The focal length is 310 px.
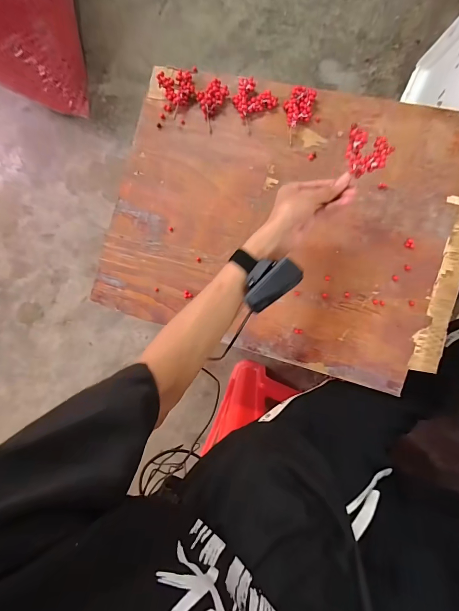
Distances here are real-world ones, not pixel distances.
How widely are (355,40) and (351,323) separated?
3.395ft

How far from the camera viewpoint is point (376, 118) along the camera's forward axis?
50.6 centimetres

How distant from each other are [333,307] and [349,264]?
0.073 metres

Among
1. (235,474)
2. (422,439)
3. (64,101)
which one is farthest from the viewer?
(64,101)

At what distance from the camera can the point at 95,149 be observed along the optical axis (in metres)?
1.124

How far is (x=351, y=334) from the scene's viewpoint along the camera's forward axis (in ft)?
1.662

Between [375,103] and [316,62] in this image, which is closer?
[375,103]

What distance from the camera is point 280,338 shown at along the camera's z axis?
0.524 metres

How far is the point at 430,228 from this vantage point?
0.490m

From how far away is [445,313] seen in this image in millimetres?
497

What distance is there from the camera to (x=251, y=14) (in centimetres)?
104.8

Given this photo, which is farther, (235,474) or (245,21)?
(245,21)

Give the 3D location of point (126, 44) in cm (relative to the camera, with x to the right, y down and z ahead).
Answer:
(-36.4, -92.3, 109.5)

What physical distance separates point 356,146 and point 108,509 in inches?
18.69

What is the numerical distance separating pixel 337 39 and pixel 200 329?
1.170 meters

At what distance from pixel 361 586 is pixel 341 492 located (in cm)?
9.5

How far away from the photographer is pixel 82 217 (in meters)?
1.153

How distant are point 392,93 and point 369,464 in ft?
3.512

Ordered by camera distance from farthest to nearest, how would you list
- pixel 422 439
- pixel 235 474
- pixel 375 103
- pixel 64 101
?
pixel 64 101 > pixel 422 439 > pixel 375 103 > pixel 235 474

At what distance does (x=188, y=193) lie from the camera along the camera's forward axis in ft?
1.795

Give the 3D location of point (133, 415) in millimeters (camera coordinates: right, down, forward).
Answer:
(-79, 90, 255)

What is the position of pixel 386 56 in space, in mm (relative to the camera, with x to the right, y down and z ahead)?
(499, -792, 987)

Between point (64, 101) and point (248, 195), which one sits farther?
point (64, 101)
